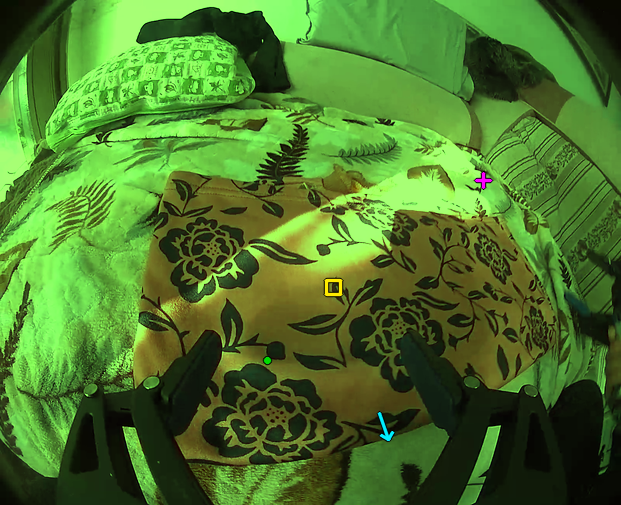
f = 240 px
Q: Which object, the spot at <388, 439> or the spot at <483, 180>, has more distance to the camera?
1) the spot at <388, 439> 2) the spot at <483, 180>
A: 2) the spot at <483, 180>
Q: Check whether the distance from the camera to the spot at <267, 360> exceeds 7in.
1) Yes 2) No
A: 2) No
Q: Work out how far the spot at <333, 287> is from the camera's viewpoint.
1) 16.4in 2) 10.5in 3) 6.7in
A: 3) 6.7in
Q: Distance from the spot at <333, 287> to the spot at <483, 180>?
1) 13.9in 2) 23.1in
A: 2) 23.1in
